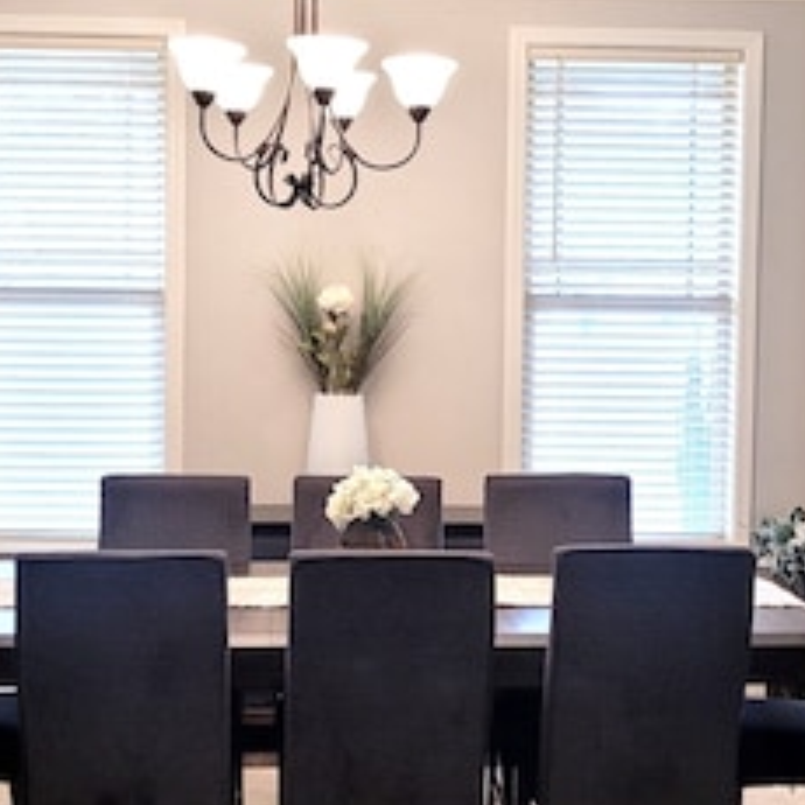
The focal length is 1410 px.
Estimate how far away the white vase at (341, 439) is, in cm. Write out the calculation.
Edge pixels: (337, 393), (337, 476)
Physical size ~ 27.6 cm
Size in pixels = 476 - 393 = 83 px
Depth = focal length * physical size / size in pixels = 1410 * 27.6 / 83 = 468.9 cm
